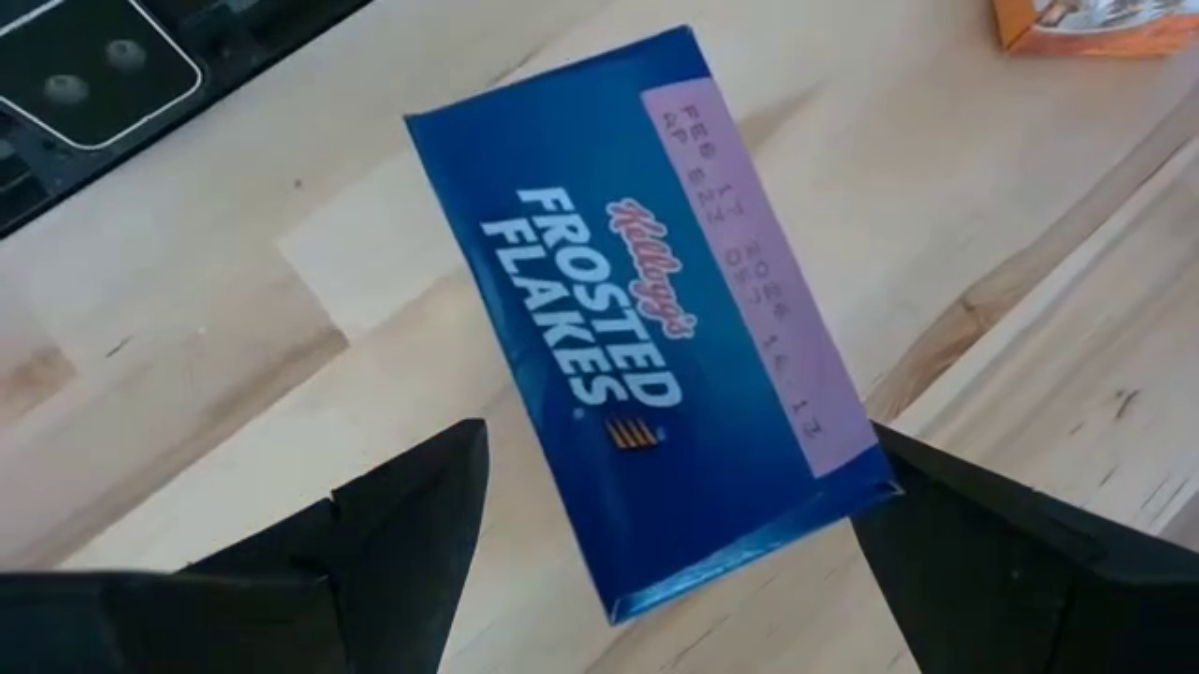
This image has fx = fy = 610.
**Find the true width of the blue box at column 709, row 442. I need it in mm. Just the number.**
39

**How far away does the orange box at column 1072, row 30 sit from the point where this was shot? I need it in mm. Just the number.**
215

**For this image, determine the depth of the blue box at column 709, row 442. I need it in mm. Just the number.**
75

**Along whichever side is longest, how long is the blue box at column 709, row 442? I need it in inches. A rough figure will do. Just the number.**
3

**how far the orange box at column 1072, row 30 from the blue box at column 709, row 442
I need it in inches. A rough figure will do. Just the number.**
9

